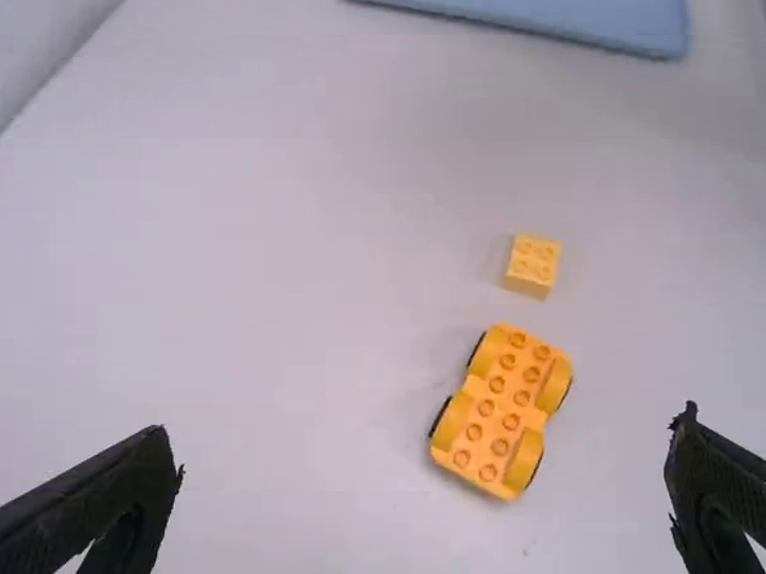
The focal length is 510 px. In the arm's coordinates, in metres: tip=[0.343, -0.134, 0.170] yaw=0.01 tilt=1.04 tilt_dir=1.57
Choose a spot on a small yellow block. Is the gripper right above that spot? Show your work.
Small yellow block: pixel (532, 267)
Going straight down, the gripper lands at: (420, 548)
Error right in the image: about 0.077 m
Error up in the image: about 0.165 m
Image right, in the arm's axes = (cos(yaw), sin(yaw)) = (cos(0.01), sin(0.01)) = (1.000, 0.010)
Image up, in the arm's axes = (-sin(yaw), cos(yaw)) = (-0.010, 1.000)
Move = error right * image right + error up * image up = 0.077 * (1.000, 0.010) + 0.165 * (-0.010, 1.000) = (0.075, 0.166) m
New position = tip + move = (0.343, -0.134) + (0.075, 0.166) = (0.418, 0.032) m
Distance to move = sqrt(0.075^2 + 0.166^2) = 0.182 m
Lined up (within 0.02 m)? 0.182 >= 0.02, so no
